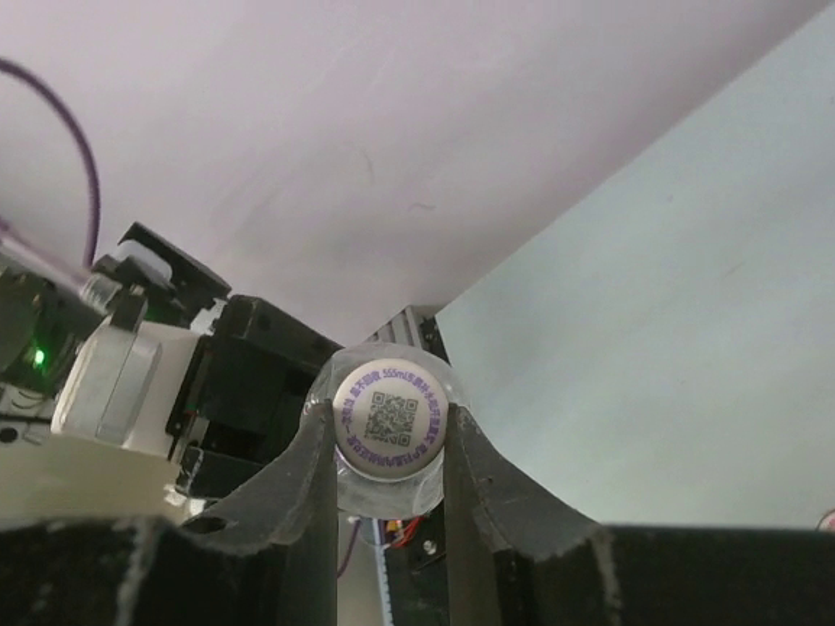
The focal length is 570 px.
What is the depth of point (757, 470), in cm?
43.1
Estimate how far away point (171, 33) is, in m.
0.606
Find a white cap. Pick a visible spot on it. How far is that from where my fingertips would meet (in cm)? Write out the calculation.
Where the fingertips would meet: at (397, 414), depth ≈ 14.9 cm
White cap: at (390, 404), depth ≈ 13.8 cm
Forward = object depth - fingertip depth = 13.8 - 14.9 = -1.1 cm
Right of the fingertips ≈ -0.2 cm
Down from the fingertips ≈ -0.4 cm
Straight-line distance = √(forward² + right² + down²) = √((-1.1)² + (-0.2)² + (-0.4)²) = 1.2 cm
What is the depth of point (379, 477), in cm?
13.6
